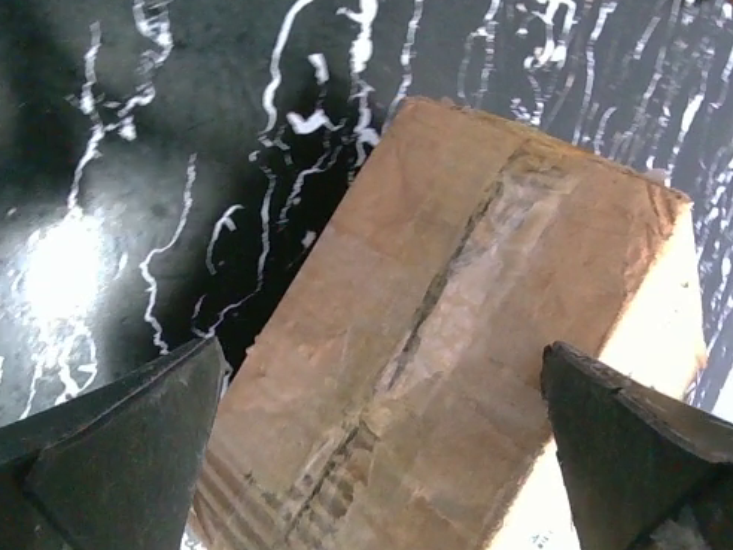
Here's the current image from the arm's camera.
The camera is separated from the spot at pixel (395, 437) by 6.8 inches.
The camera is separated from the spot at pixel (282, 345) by 8.1 inches.
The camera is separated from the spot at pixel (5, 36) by 6.2 inches.
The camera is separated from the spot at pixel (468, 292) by 6.8 inches.
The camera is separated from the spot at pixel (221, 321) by 9.2 inches.
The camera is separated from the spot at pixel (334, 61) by 8.7 inches.
